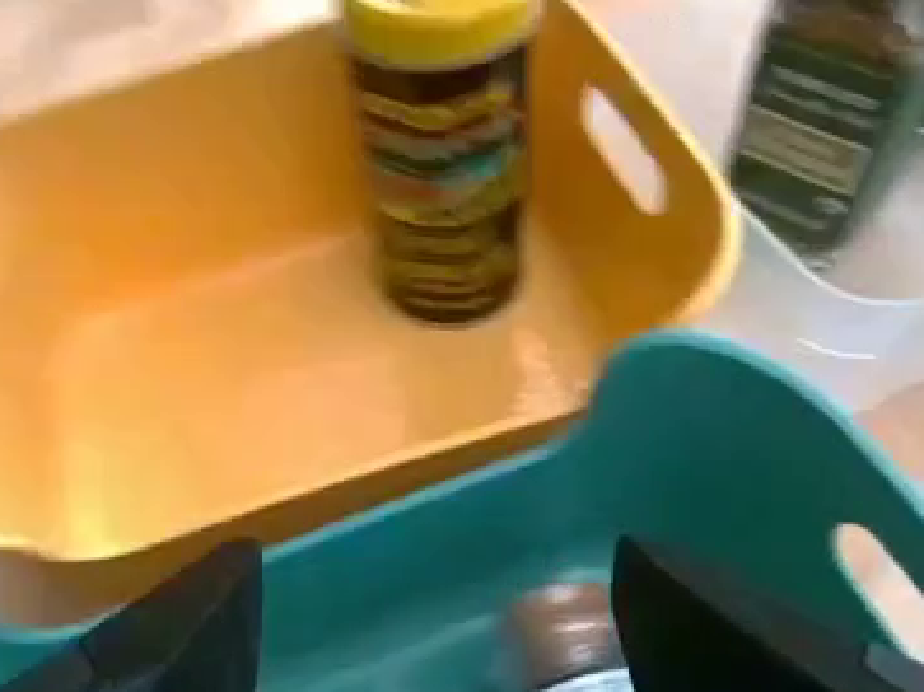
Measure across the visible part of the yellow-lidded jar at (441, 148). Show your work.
Actual span ≈ 4.6 cm
Edge pixels: (365, 148), (528, 148)
Apparent span = 528 − 365 = 163 px
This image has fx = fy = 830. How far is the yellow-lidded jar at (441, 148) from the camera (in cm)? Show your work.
Depth = focal length × actual span / apparent span = 830 × 4.6 / 163 = 23.4 cm
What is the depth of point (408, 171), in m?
0.23
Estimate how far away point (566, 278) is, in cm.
27.4
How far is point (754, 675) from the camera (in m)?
0.08
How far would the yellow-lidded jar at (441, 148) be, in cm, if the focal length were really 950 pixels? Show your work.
Depth = focal length × actual span / apparent span = 950 × 4.6 / 163 = 26.8 cm
